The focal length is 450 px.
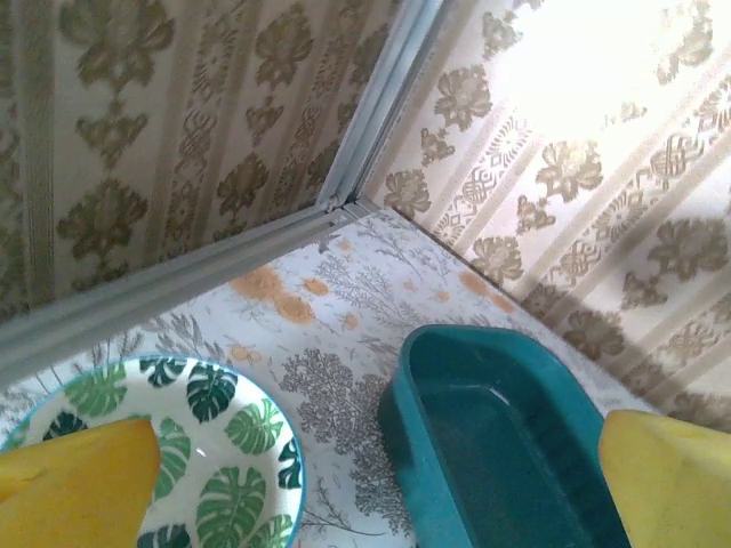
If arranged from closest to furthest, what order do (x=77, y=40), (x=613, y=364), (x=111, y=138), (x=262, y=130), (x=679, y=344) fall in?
(x=77, y=40)
(x=111, y=138)
(x=262, y=130)
(x=679, y=344)
(x=613, y=364)

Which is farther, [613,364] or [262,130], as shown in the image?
[613,364]

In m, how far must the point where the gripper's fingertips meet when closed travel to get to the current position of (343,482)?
0.208

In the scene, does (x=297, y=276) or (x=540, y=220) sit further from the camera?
(x=540, y=220)

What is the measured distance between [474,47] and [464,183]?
0.481 ft

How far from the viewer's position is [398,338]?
398 millimetres

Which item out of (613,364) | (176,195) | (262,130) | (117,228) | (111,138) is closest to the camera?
(111,138)

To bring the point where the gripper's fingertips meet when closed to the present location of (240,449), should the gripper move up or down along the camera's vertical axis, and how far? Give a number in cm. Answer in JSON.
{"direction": "down", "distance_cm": 5.9}

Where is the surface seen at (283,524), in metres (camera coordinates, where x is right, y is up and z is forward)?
(-0.038, -0.111, 0.196)

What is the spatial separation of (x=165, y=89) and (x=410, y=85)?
30.0 centimetres

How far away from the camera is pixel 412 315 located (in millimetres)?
431

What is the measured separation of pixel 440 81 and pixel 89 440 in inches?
20.06

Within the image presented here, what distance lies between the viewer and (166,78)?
0.287 metres

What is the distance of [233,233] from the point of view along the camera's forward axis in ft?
1.566

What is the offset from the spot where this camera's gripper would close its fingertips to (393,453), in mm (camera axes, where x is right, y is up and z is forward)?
(14, -84, 199)

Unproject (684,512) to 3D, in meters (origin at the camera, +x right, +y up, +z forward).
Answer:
(0.050, -0.037, 0.070)

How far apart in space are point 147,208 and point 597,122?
0.427 meters

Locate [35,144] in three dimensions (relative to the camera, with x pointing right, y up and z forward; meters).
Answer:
(-0.186, 0.073, 0.246)

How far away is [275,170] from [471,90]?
9.17 inches

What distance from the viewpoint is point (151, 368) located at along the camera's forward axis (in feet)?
0.730

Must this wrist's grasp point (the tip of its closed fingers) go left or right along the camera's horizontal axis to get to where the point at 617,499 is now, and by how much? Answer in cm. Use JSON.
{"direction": "right", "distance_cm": 4.8}

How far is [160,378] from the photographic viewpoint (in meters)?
0.226

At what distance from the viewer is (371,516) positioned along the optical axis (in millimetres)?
269

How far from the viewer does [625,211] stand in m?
0.457

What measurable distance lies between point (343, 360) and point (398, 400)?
0.078 meters

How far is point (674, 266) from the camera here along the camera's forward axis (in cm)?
45.2
